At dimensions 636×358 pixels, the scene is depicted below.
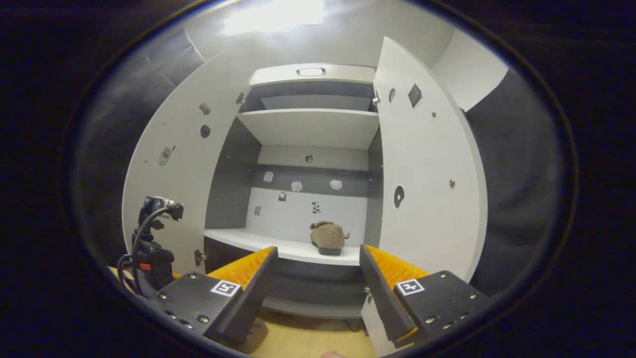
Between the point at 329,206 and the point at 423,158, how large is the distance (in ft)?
1.525

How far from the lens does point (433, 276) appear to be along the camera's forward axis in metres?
0.062

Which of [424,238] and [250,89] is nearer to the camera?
[424,238]

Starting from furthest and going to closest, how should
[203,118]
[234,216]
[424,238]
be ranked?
[234,216] → [203,118] → [424,238]

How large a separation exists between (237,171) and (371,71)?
0.697 m

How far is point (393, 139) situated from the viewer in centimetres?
29.9

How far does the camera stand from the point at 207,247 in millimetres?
361

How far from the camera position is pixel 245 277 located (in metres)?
0.083

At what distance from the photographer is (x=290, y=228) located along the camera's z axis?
60.1 cm

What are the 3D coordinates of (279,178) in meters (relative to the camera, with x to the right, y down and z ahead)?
(-0.169, -0.023, 0.664)

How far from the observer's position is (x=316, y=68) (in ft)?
1.599

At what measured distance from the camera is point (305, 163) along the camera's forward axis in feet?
2.204

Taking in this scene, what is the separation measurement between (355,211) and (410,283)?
21.39 inches

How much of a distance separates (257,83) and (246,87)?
0.054 metres

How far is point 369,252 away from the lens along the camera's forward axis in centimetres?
12.7

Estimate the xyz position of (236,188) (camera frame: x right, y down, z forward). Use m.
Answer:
(-0.312, 0.025, 0.545)

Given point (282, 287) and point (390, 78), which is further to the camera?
point (282, 287)

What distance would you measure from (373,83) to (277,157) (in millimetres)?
533

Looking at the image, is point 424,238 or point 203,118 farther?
point 203,118

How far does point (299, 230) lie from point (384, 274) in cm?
54.0

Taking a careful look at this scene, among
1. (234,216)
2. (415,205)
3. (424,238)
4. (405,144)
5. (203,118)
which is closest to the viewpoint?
(424,238)

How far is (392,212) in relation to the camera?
27.9 centimetres

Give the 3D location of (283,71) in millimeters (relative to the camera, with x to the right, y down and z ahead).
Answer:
(-149, -526, 499)
